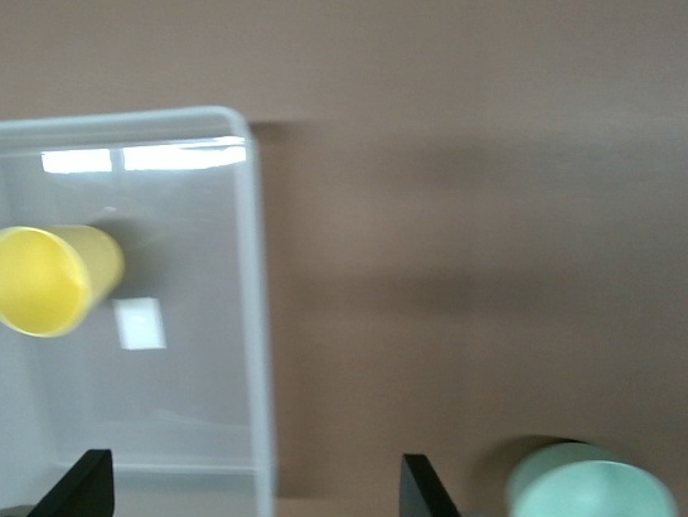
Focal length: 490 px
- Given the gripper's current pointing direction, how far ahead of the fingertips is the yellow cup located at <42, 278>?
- 227 mm
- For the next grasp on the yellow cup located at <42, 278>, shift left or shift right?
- Left
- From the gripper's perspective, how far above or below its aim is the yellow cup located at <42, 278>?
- Up by 57 mm
